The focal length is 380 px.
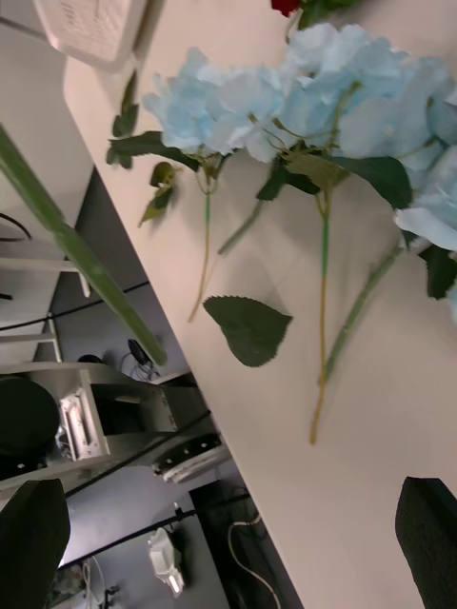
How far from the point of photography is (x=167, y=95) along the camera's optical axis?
317mm

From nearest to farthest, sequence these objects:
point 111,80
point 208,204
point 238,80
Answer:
point 238,80 → point 208,204 → point 111,80

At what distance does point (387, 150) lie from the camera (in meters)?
0.224

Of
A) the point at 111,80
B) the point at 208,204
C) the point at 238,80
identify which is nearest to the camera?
the point at 238,80

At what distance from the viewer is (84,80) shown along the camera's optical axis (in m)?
0.801

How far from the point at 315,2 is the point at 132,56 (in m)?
0.425

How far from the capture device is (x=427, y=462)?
0.259 m

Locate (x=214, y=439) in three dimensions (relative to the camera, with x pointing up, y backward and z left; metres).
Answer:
(-0.249, -0.696, 0.017)

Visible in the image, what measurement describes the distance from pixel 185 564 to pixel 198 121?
1914 mm

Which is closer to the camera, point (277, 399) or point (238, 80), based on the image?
point (238, 80)

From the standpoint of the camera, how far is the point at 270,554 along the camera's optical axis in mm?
1434

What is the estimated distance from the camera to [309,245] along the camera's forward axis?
0.335 m

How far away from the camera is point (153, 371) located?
2.190 meters

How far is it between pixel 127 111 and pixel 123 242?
1.939 meters

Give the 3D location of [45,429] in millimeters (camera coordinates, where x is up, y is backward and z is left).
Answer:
(-151, -452, 217)

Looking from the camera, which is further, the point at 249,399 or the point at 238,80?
the point at 249,399

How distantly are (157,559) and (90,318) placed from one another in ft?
5.988

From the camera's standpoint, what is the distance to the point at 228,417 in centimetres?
43.6

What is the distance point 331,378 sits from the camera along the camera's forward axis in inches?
12.62

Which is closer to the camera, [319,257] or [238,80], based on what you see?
[238,80]

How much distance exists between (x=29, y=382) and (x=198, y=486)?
142.9cm

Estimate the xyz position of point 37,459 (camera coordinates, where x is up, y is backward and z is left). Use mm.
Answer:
(-184, -443, 222)

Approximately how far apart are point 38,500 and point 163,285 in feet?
1.531
